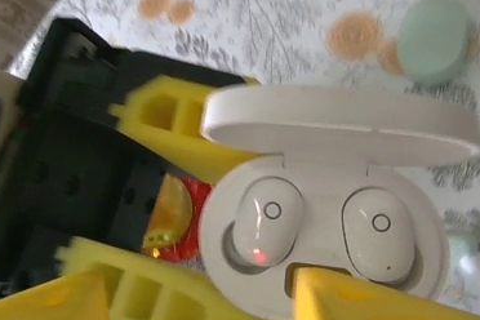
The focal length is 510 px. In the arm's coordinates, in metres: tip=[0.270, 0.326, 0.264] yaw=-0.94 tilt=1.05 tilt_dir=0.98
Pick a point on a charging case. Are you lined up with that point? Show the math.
Charging case: at (336, 142)
Where the gripper would land if lowered straight down: (268, 311)
Gap right in the picture ≈ 0.026 m
Gap up in the picture ≈ 0.031 m
Picture right, in the arm's axes = (cos(yaw), sin(yaw)) = (cos(-0.94), sin(-0.94)) = (0.590, -0.808)
Picture up, in the arm's axes = (-sin(yaw), cos(yaw)) = (0.808, 0.590)
Move = gap right × picture right + gap up × picture up = 0.026 × (0.590, -0.808) + 0.031 × (0.808, 0.590) = (0.040, -0.003) m
Goal = tip + move = (0.270, 0.326) + (0.040, -0.003) = (0.310, 0.323) m
Distance to move = √(0.040² + (-0.003)²) = 0.040 m
Lined up (within 0.02 m)? 0.040 ≥ 0.02, so no
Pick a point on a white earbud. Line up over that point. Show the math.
White earbud: at (270, 212)
Where the gripper would land if lowered straight down: (268, 311)
Gap right in the picture ≈ 0.006 m
Gap up in the picture ≈ 0.022 m
Picture right, in the arm's axes = (cos(yaw), sin(yaw)) = (cos(-0.94), sin(-0.94)) = (0.590, -0.808)
Picture up, in the arm's axes = (-sin(yaw), cos(yaw)) = (0.808, 0.590)
Move = gap right × picture right + gap up × picture up = 0.006 × (0.590, -0.808) + 0.022 × (0.808, 0.590) = (0.021, 0.008) m
Goal = tip + move = (0.270, 0.326) + (0.021, 0.008) = (0.291, 0.334) m
Distance to move = √(0.021² + 0.008²) = 0.022 m
Lined up before moving (within 0.02 m)? 0.022 ≥ 0.02, so no
